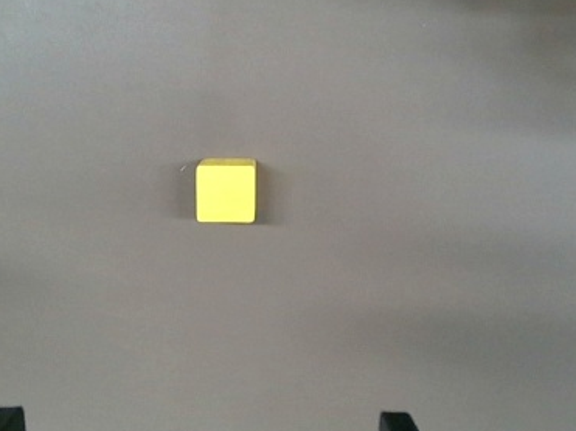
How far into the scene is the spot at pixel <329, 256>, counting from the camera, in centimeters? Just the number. 57.8
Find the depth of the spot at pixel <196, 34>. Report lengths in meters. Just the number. 0.532
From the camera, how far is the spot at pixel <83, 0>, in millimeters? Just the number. 524
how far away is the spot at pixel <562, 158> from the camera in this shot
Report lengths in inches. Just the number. 22.1
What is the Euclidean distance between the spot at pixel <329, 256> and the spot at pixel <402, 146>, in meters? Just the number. 0.123
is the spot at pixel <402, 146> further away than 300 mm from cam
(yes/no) yes
